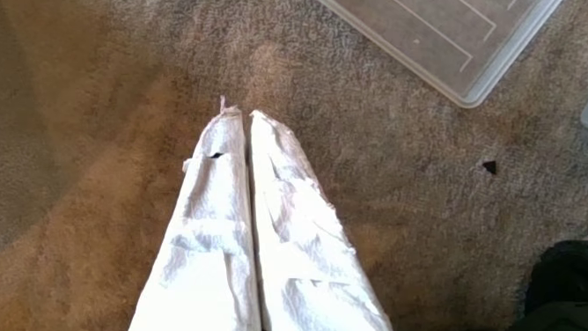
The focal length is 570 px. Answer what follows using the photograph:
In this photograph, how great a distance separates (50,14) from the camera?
0.491m

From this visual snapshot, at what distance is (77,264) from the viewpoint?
0.537 metres

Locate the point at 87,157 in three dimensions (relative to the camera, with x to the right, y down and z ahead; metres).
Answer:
(-0.195, -0.008, 0.519)

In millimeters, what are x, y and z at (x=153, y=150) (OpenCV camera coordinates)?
(-133, -13, 528)

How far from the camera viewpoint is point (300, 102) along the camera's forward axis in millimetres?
540

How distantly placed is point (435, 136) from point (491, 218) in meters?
0.099

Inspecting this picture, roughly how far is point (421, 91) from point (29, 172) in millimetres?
375

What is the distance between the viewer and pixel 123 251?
1.775ft

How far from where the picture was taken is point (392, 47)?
0.541 m

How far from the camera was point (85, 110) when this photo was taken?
1.678 ft

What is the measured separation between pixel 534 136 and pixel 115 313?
434 millimetres

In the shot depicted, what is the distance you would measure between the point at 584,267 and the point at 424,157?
0.155 meters

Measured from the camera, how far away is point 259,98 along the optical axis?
53.2 cm

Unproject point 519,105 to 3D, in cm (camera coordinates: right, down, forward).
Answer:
(20.3, -5.6, 57.1)

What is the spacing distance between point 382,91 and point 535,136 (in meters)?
0.150

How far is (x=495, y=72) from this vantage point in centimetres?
55.5

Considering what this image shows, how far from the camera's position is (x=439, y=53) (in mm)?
548

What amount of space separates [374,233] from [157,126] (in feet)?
0.762
